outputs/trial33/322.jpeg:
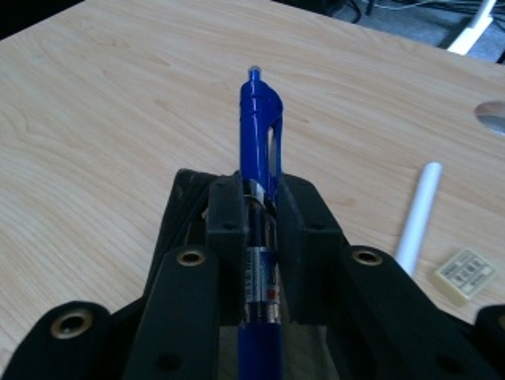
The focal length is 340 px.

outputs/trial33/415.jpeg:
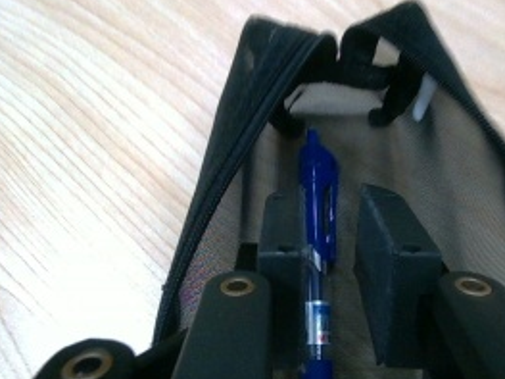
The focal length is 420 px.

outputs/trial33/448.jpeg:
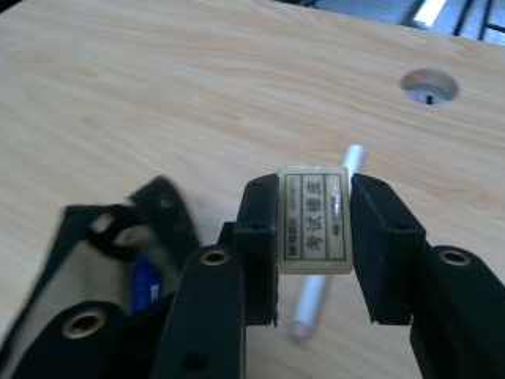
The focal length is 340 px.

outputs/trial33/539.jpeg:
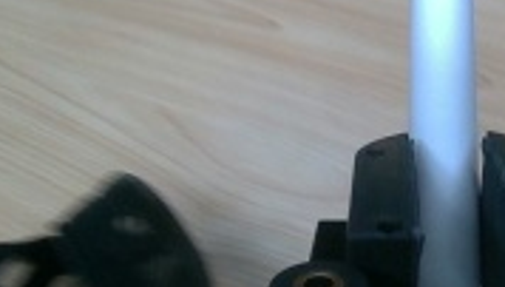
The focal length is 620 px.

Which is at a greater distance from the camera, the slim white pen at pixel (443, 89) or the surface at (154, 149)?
The surface at (154, 149).
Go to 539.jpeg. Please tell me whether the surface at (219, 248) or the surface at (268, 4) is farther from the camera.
The surface at (268, 4).
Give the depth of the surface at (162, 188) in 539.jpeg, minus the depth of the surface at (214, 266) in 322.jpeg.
183 mm.
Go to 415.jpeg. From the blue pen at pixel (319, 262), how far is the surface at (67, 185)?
122 mm.
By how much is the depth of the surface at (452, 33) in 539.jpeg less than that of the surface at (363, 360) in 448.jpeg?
90 mm.
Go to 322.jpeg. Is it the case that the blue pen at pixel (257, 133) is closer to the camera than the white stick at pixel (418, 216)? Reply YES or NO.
YES.
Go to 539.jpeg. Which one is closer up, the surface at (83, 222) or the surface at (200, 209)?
The surface at (83, 222).
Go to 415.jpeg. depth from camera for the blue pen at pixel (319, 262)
149 mm.
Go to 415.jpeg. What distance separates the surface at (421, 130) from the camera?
183 mm.
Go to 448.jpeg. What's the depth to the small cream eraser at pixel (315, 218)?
97 mm.
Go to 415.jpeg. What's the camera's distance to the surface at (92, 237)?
186 mm.
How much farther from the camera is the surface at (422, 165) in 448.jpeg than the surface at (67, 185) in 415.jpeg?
53 mm.
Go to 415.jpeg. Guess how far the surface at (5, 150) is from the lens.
211 mm.
